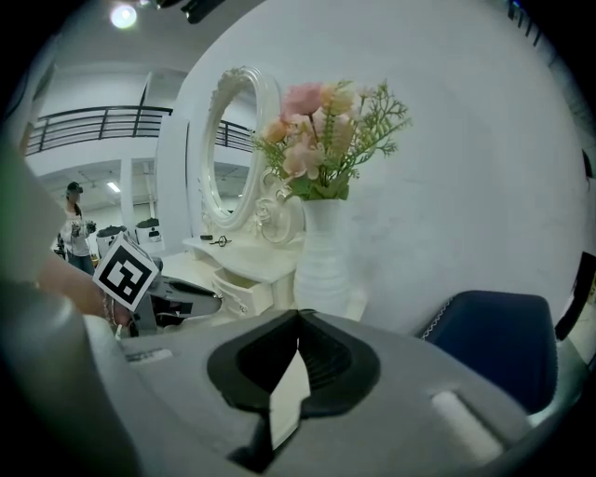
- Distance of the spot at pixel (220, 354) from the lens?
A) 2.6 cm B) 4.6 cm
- B
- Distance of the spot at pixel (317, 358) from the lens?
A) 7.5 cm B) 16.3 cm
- A
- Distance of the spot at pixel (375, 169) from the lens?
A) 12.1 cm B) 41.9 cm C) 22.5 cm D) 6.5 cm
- C
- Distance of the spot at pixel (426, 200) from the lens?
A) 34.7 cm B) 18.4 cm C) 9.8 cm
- B
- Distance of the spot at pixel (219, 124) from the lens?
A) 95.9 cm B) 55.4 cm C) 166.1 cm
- B
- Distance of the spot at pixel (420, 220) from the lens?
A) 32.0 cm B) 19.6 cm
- B
